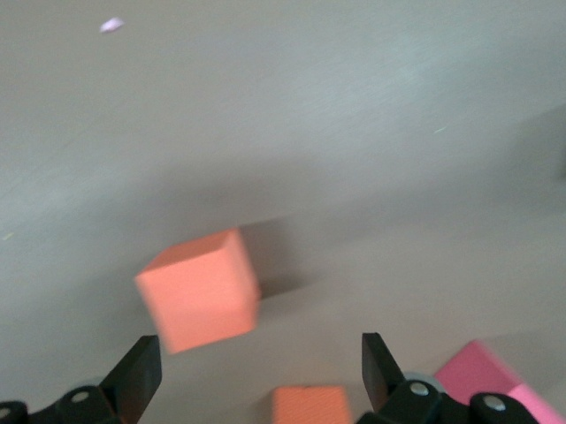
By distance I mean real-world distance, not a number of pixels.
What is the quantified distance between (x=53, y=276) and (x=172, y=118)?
0.17 meters

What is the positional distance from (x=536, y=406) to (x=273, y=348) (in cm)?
19.9

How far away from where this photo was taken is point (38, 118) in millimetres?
256

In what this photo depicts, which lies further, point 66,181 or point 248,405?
point 248,405

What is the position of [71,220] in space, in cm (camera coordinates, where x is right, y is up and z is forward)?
(-17.1, -0.6, 27.2)

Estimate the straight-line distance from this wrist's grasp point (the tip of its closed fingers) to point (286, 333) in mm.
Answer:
139

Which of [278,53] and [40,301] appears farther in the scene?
[40,301]

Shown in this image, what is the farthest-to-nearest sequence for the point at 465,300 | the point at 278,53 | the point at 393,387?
the point at 465,300 > the point at 278,53 > the point at 393,387

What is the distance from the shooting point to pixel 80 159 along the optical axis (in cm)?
26.2

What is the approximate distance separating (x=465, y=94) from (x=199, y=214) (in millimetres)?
225

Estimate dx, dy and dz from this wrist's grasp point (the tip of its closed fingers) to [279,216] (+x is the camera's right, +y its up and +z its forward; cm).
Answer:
(0.6, 5.7, 11.0)

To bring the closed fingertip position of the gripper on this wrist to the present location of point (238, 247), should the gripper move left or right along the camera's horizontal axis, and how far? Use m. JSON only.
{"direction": "left", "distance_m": 0.025}

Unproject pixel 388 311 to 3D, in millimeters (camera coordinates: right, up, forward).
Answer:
(89, -84, 292)

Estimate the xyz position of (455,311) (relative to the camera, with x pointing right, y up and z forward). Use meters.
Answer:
(0.147, -0.085, 0.293)

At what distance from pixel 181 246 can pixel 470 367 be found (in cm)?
25.8

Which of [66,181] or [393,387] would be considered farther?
[66,181]

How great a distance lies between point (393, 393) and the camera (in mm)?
104

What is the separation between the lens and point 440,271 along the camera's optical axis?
285 mm

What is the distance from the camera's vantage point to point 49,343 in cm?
29.4

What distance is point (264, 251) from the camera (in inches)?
11.02

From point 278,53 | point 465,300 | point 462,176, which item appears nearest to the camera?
point 278,53

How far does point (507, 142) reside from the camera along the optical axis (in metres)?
0.26

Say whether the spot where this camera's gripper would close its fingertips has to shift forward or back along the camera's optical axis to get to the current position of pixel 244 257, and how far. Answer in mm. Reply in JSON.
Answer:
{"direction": "forward", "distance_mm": 116}

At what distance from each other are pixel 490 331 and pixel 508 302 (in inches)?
1.19

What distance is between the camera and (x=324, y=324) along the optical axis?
294 mm

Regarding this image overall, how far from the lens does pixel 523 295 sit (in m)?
0.29

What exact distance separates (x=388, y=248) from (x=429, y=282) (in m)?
0.05
